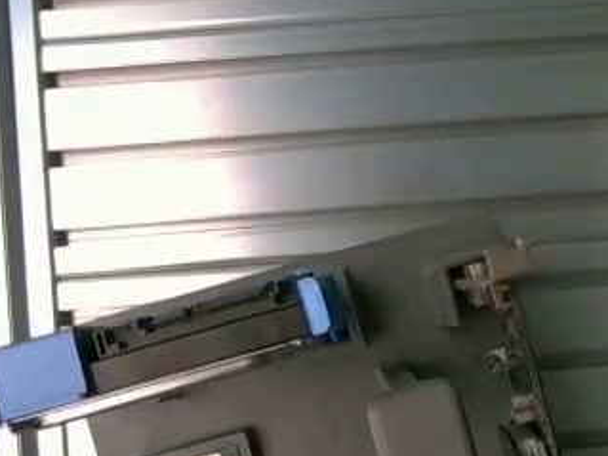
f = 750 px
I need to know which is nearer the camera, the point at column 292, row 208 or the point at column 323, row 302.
the point at column 323, row 302
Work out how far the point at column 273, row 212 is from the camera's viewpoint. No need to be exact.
15 inches
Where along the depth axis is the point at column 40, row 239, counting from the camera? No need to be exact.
15 inches
